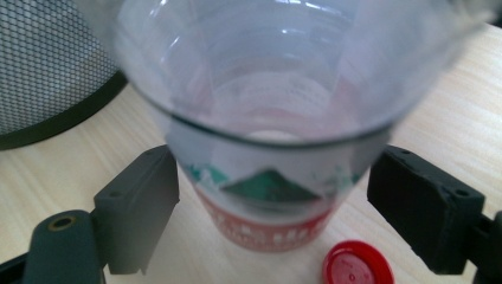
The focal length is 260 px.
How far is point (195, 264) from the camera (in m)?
0.140
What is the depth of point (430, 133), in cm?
18.3
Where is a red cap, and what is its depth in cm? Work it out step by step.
Location: (354, 264)
Edges: (323, 262), (386, 262)
Span in pixels = 386 - 323 = 63 px
Actual span ≈ 3.1 cm
Distance from the camera = focal length · actual span / span in pixels = 260 · 3.1 / 63 = 12.8 cm
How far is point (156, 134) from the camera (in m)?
0.193
